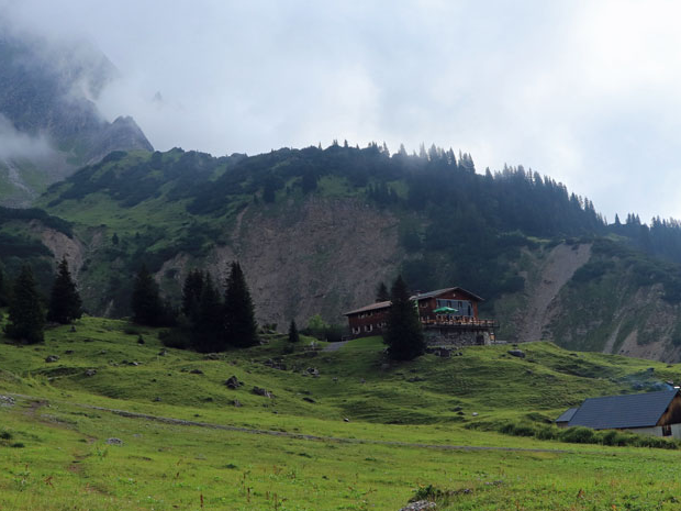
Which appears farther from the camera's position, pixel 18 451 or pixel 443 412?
pixel 443 412

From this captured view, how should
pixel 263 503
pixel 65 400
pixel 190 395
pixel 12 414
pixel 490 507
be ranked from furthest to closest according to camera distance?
pixel 190 395, pixel 65 400, pixel 12 414, pixel 263 503, pixel 490 507

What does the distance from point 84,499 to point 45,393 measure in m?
40.0

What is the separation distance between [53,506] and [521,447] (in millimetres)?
40490

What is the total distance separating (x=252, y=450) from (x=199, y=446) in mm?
3482

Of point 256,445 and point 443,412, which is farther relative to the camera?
point 443,412

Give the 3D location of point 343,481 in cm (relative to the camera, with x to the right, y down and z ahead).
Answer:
(21, 1227, 3698)

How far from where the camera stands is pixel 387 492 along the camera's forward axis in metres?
33.9

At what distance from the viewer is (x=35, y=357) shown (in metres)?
81.2

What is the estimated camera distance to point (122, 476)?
31.9 metres

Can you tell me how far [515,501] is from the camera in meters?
21.4

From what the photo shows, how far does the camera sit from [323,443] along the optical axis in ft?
170

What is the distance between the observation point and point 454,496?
81.1 feet

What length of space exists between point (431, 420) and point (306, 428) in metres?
19.3

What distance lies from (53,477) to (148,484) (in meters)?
3.95

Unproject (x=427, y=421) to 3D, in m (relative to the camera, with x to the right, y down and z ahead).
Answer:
(9.68, 18.23, 74.24)

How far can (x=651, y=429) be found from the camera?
6750 cm

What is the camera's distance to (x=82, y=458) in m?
35.6

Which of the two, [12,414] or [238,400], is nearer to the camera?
[12,414]

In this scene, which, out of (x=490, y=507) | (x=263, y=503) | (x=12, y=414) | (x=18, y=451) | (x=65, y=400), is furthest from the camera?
(x=65, y=400)

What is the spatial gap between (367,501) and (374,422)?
145 feet

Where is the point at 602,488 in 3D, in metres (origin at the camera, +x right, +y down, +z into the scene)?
(8.45, 7.50, 21.49)

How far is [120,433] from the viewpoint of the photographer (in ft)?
155
